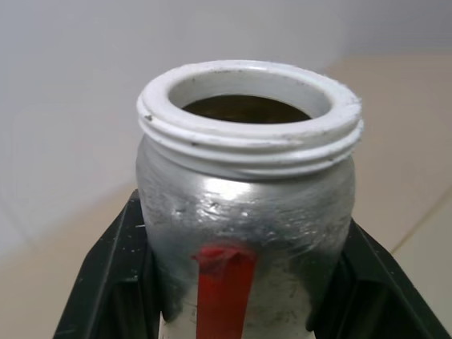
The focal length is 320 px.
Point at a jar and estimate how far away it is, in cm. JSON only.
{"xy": [248, 201], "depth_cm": 5.3}
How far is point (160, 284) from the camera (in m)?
0.07
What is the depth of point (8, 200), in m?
0.45
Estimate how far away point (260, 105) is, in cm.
6.9
